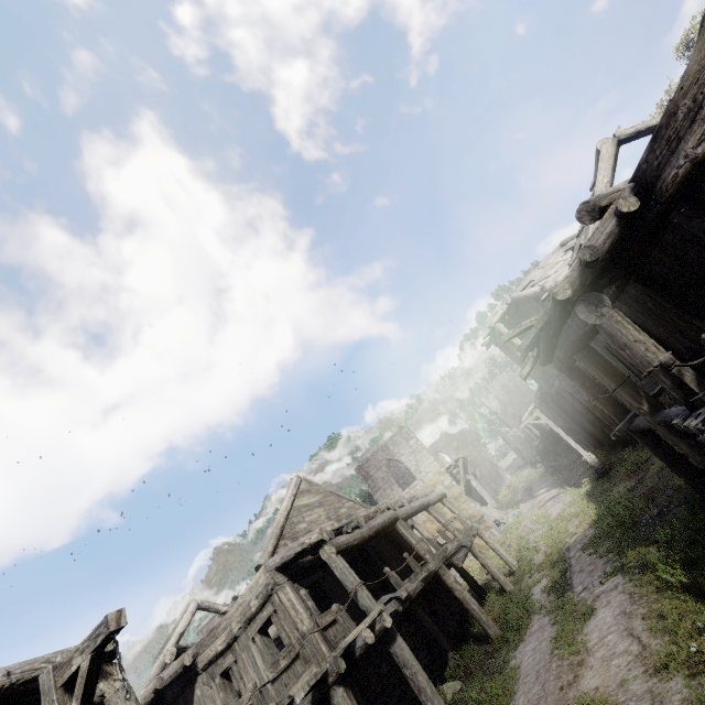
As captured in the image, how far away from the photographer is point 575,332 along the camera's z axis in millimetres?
6840

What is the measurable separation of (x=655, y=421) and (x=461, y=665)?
33.2 feet

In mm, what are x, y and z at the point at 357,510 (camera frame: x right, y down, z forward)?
(243, 7743, 17266)

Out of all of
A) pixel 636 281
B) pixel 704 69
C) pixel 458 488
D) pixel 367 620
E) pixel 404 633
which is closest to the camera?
pixel 704 69

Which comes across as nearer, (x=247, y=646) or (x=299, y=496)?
(x=247, y=646)

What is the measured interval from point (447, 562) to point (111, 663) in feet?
39.3

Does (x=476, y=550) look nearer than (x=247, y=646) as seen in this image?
No

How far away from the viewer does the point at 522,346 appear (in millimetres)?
6996

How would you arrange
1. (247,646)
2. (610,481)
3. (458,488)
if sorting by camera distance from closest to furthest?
(247,646) → (610,481) → (458,488)

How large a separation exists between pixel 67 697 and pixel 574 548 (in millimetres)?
14540

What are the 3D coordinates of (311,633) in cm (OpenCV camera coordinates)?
(-88, 602, 754)

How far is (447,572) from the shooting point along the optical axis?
1266 centimetres

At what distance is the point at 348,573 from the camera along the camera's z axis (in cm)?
977

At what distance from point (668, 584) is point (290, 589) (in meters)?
9.14

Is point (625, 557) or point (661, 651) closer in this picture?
point (661, 651)

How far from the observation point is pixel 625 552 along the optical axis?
28.7 ft

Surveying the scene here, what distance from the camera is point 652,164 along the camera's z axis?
5.60m

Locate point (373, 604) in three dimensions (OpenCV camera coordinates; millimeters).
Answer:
(564, 6605, 9250)

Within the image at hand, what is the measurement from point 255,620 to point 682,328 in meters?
14.2

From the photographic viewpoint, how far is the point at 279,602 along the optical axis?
10.6 meters

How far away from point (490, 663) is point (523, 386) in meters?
45.9

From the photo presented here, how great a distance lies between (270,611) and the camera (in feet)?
34.8

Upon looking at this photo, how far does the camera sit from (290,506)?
47.0ft
